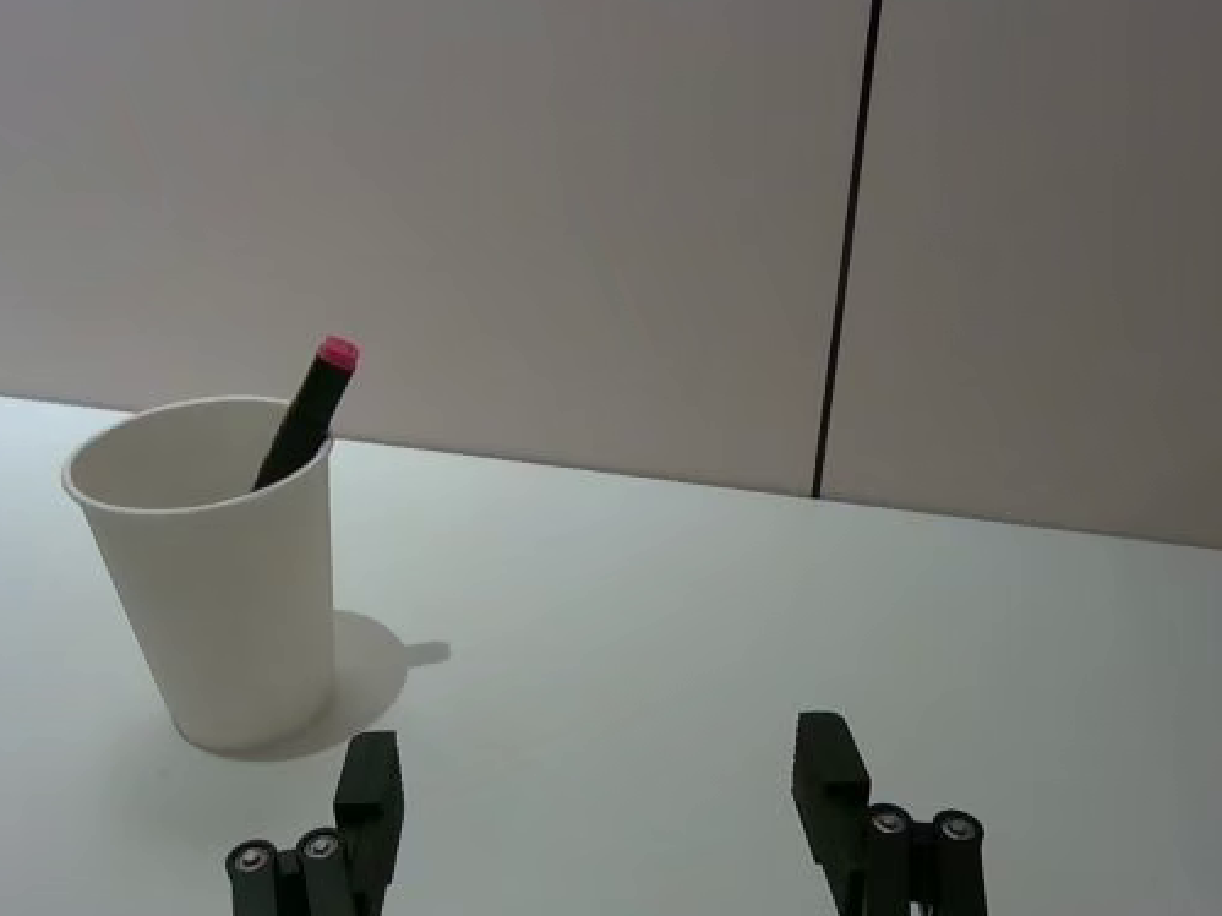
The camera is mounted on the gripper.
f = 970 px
Operator: 100 millimetres: is the cup wider than that?
Robot: no
Operator: From this vantage point, how far off is the pen? I need it in millimetres. Just the number.
Robot: 325
Operator: Tell me the actual length of the cup. I need it in millimetres. Just the number.
Robot: 128
